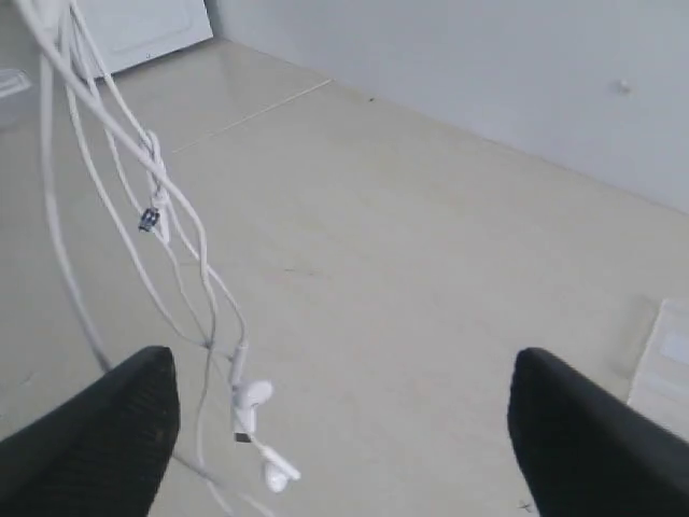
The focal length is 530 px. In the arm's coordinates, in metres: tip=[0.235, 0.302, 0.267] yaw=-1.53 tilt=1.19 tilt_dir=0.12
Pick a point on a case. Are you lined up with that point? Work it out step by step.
Case: at (666, 357)
Spot straight below the gripper: below the picture
Offset right in the picture: about 0.221 m
Offset up in the picture: about 0.195 m
Picture right, in the arm's axes = (cos(yaw), sin(yaw)) = (cos(-1.53), sin(-1.53)) = (0.041, -0.999)
Picture up, in the arm's axes = (-sin(yaw), cos(yaw)) = (0.999, 0.041)
Move = offset right * picture right + offset up * picture up = 0.221 * (0.041, -0.999) + 0.195 * (0.999, 0.041) = (0.204, -0.213) m
Goal = tip + move = (0.235, 0.302) + (0.204, -0.213) = (0.439, 0.089) m
Length of the move = sqrt(0.204^2 + (-0.213)^2) = 0.295 m
Lined up (within 0.02 m)? 0.295 >= 0.02, so no
